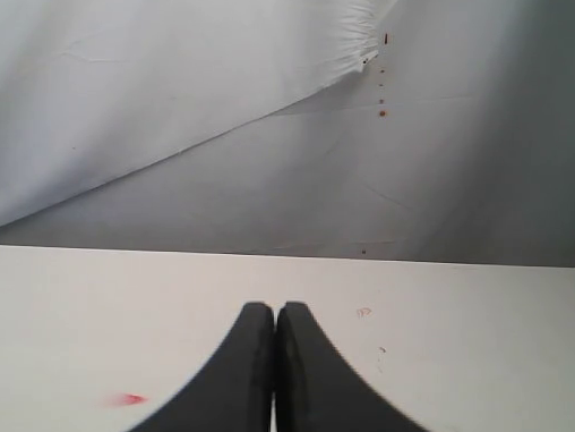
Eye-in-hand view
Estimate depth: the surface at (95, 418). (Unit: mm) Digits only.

433

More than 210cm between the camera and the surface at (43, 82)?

No

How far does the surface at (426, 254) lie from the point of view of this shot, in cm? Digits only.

101.7

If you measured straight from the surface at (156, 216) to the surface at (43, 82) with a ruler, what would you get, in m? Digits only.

0.293

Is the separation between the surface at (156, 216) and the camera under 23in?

No

